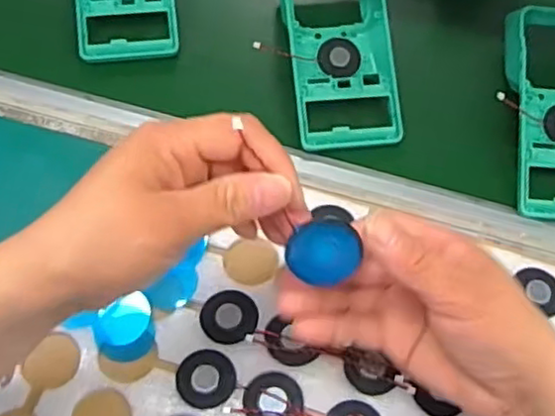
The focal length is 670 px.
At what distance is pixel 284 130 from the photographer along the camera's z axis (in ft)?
1.865

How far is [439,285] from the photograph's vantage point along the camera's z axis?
11.54 inches

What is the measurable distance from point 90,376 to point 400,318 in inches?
7.25

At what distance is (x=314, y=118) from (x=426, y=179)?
0.103 metres

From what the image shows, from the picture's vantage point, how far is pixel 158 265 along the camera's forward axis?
278 millimetres

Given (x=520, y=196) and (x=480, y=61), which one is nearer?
(x=520, y=196)

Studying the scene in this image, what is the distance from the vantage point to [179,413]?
379 mm

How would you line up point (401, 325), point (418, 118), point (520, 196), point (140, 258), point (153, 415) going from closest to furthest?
1. point (140, 258)
2. point (401, 325)
3. point (153, 415)
4. point (520, 196)
5. point (418, 118)

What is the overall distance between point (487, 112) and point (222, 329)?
0.315m

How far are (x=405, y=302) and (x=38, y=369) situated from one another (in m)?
0.219

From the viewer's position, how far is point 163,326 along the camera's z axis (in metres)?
0.403

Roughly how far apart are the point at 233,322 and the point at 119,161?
162mm

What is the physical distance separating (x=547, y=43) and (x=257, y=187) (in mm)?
432

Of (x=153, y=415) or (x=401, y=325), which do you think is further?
(x=153, y=415)

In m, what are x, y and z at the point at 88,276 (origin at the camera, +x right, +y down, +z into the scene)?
(-0.074, 0.027, 0.266)

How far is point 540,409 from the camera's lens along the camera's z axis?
0.297 m

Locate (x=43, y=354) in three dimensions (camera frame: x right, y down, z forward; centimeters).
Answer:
(-13.9, 8.7, 40.2)

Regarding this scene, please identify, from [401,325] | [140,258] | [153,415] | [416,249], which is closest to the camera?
[140,258]

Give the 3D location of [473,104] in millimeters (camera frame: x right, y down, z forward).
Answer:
(171, -91, 576)

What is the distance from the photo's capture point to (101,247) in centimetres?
26.4

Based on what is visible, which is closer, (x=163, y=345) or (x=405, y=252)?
(x=405, y=252)

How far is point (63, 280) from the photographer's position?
0.264 meters

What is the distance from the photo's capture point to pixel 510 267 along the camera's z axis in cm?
43.0
